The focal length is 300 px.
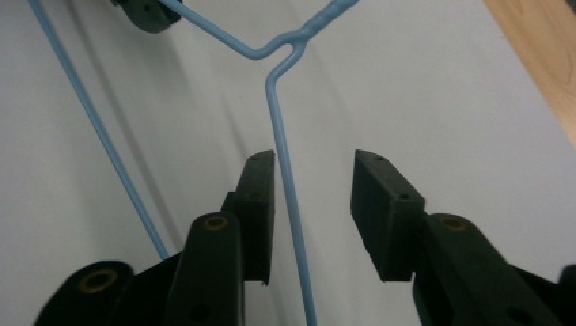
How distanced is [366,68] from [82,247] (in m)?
0.205

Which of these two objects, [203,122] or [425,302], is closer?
[425,302]

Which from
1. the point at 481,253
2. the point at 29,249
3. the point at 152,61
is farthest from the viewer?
the point at 152,61

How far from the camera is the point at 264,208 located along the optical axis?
77 mm

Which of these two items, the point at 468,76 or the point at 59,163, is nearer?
the point at 59,163

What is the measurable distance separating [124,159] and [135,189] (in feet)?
0.064

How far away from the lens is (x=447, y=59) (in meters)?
0.211

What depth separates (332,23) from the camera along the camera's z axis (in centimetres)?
21.0

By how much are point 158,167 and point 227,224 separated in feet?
0.397

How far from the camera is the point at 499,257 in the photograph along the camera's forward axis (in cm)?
6.2

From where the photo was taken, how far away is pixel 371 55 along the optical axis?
20.6 cm

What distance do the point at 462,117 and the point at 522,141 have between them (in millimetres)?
45

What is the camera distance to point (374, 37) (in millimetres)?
210

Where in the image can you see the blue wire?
(285, 177)

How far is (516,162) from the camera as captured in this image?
197 millimetres

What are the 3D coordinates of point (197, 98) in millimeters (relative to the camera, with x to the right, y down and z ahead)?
(-57, -41, 188)

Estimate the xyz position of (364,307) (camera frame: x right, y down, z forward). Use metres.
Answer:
(0.044, 0.082, 0.166)

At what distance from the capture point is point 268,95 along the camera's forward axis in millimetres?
192
